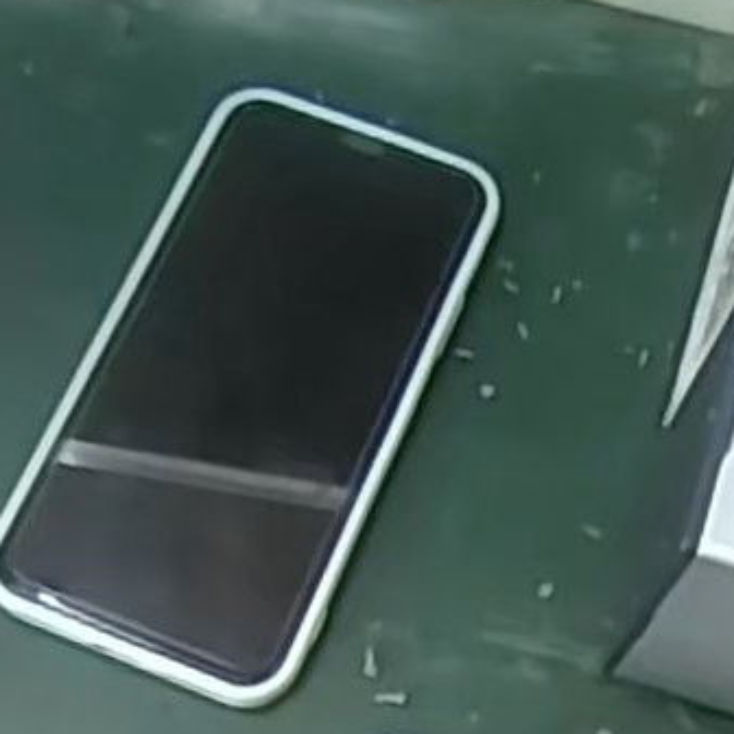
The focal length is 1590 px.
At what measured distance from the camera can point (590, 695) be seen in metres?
0.344

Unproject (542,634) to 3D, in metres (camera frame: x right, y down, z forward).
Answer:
(0.039, 0.059, 0.350)

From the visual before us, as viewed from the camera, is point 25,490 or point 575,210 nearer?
point 25,490

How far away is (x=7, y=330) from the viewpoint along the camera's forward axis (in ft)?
1.204

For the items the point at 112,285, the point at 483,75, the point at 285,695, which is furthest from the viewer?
the point at 483,75

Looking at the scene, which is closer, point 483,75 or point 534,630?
point 534,630

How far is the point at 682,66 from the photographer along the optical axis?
1.367ft

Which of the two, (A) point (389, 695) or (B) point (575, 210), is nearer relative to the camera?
(A) point (389, 695)

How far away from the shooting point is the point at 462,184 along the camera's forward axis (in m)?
0.389

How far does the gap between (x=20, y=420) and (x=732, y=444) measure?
159 millimetres

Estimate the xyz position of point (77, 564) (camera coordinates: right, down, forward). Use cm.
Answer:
(-6.3, 4.3, 34.3)

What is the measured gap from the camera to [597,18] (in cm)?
42.2

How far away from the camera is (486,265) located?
15.44 inches

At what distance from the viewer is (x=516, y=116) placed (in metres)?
0.410

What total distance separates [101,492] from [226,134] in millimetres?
99

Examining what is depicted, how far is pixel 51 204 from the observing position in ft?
1.263

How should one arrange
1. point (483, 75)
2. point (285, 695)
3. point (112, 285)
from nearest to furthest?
point (285, 695)
point (112, 285)
point (483, 75)

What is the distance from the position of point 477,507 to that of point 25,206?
130 mm

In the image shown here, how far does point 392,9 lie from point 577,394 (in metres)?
0.113

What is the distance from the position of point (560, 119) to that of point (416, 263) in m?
0.062

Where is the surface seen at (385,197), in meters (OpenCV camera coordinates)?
(0.004, -0.040, 0.385)

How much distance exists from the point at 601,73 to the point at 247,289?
0.365 feet

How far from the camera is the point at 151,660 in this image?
1.110 ft
